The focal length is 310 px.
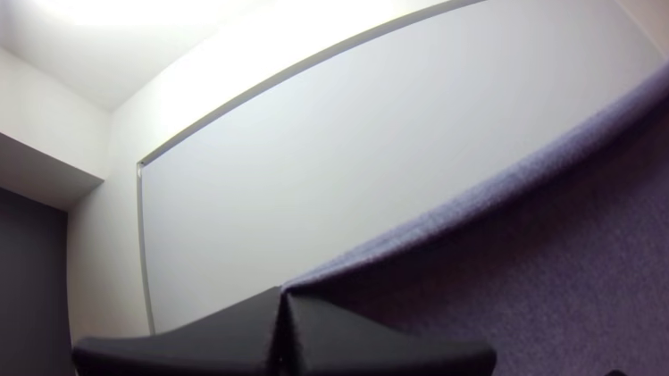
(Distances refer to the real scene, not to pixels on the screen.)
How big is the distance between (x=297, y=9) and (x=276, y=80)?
0.310 metres

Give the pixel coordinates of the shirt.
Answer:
(590, 236)

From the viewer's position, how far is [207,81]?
3.011 feet

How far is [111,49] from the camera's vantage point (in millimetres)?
854

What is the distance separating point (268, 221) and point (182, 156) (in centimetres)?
38.6

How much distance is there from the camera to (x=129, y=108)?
104.0cm

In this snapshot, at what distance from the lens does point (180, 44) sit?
0.985 meters

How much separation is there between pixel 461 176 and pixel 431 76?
0.853 ft

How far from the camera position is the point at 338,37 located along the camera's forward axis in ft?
2.642

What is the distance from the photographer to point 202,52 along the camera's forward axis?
3.251 ft

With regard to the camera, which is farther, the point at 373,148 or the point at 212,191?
the point at 212,191

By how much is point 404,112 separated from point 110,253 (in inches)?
39.84

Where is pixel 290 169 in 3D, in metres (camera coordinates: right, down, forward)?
(-0.102, -0.044, 0.717)

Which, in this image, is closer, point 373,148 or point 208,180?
point 373,148

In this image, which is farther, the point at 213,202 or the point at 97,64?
the point at 97,64

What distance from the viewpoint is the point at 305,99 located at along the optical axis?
772 millimetres

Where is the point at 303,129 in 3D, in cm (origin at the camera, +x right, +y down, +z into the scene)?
(-7.4, -14.2, 74.2)

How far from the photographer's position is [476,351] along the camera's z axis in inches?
1.64
